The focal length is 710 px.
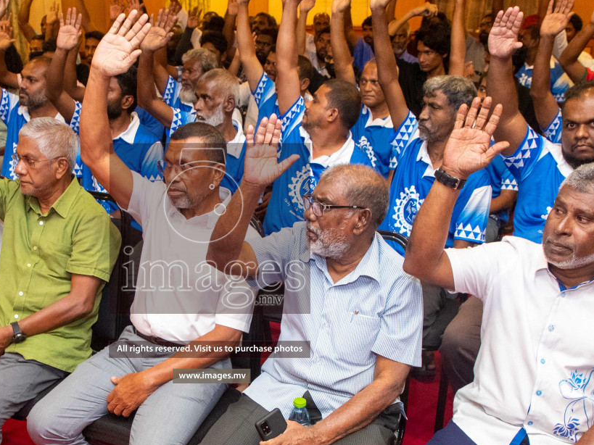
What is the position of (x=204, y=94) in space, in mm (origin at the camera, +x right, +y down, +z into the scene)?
(-490, -672, 3738)

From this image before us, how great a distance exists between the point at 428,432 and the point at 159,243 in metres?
1.43

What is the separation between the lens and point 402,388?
2.13 meters

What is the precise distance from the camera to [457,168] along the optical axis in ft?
6.42

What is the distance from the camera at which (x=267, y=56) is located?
6.32 meters

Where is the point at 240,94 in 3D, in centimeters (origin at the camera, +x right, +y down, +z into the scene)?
(-38, -83, 465)

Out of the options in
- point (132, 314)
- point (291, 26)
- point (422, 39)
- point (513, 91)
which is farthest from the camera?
point (422, 39)

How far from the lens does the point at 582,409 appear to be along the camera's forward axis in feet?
6.36

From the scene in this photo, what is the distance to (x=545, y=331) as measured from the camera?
1957mm

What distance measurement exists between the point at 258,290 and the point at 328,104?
1.23 m

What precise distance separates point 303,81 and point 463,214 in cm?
185

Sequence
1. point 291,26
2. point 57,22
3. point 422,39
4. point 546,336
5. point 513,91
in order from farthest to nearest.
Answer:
point 57,22 > point 422,39 > point 291,26 > point 513,91 > point 546,336

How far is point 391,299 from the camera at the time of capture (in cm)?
209

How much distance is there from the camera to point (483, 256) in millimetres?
2078

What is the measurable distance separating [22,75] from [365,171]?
2.39 metres

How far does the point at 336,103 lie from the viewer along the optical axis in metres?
3.30

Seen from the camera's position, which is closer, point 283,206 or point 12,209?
point 12,209

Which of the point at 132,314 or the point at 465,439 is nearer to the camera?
the point at 465,439

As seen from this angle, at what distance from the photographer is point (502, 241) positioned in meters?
2.13

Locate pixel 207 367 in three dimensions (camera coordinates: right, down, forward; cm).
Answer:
(-30, 48, 230)

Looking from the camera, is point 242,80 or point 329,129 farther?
point 242,80

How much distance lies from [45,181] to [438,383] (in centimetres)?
203

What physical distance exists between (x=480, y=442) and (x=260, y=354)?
84cm
